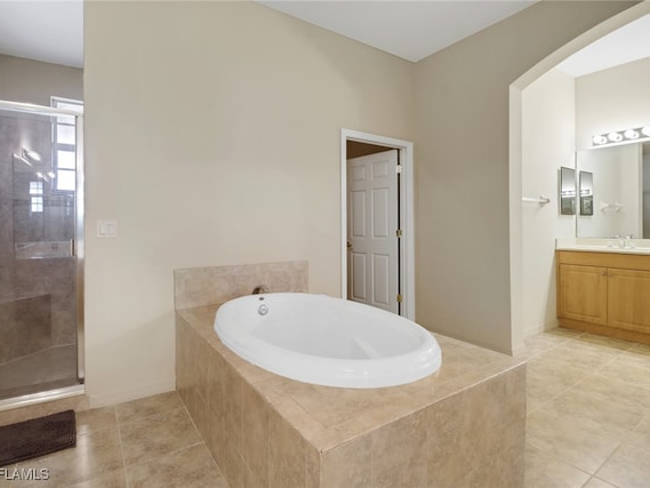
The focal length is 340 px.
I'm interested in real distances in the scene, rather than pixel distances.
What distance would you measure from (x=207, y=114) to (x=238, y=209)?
0.68 metres

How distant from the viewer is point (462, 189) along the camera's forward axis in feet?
10.2

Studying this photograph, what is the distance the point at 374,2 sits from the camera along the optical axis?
2.57 meters

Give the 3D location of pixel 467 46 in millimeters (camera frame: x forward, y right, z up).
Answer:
(2999, 1273, 1758)

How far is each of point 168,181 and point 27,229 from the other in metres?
0.92

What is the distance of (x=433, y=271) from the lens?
11.1 ft

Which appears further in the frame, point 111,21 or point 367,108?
point 367,108

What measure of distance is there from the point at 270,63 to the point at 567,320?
3.86m

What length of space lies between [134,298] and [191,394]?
28.1 inches

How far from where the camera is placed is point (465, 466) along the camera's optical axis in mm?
1109

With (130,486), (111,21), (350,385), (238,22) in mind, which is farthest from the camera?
(238,22)

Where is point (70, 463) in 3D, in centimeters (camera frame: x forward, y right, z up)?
(160, -116, -100)

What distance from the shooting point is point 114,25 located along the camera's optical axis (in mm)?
2103

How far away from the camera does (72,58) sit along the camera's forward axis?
2.08 m

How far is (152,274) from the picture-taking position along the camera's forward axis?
2.24 metres

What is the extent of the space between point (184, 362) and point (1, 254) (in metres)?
1.43

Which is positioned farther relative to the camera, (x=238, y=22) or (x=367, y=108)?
(x=367, y=108)

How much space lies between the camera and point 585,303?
340cm

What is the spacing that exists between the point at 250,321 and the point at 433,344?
1.15 meters

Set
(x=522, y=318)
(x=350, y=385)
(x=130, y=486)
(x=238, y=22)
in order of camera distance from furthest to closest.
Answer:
(x=522, y=318) > (x=238, y=22) > (x=130, y=486) > (x=350, y=385)

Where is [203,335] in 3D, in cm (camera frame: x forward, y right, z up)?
(176, -61, -46)

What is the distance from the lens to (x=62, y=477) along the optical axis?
152 cm

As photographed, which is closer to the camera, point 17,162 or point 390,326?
point 390,326
